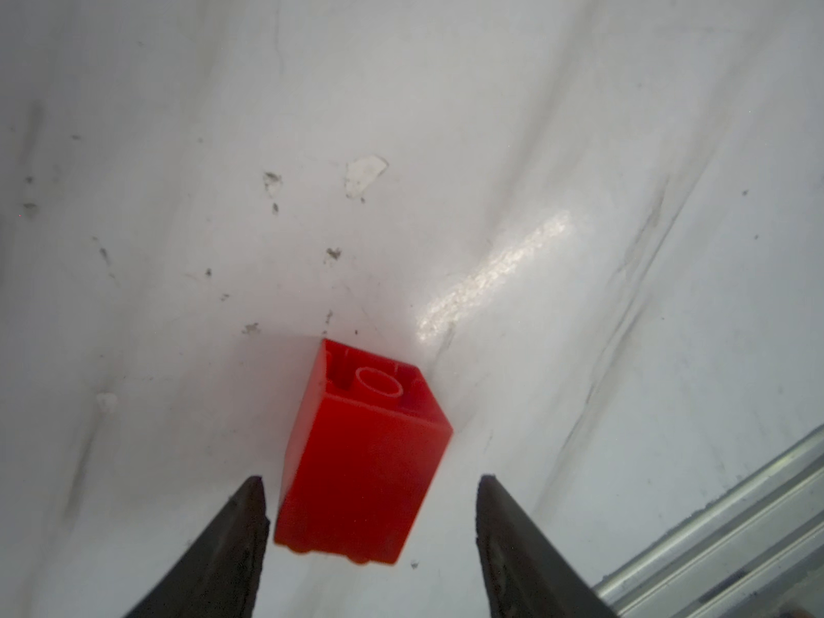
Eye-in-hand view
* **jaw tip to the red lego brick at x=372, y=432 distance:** 3.4 centimetres
